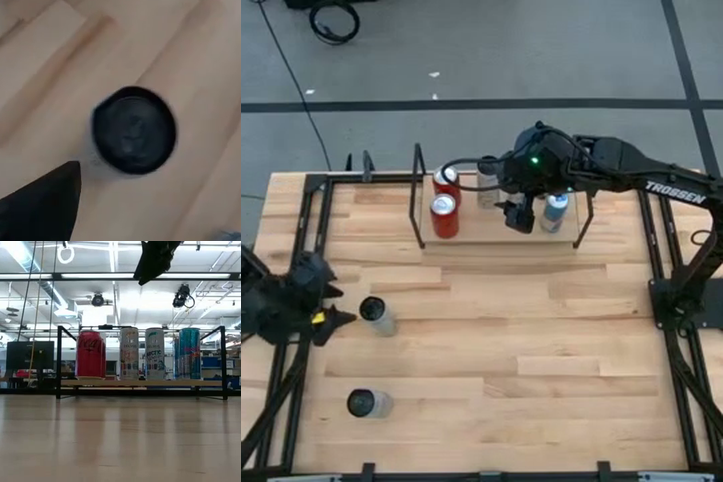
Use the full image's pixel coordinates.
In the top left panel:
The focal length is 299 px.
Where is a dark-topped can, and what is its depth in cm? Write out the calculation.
Pixel: (132, 130)
Opposite edges: (108, 97), (159, 165)
Size in the image = √((159 - 108)² + (165 - 97)²) = 85 px
Actual size ≈ 5.2 cm
Distance from the camera = focal length × actual size / size in the image = 299 × 5.2 / 85 = 18.3 cm
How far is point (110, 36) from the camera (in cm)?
36.3
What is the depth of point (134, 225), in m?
0.32
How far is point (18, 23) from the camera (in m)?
0.33
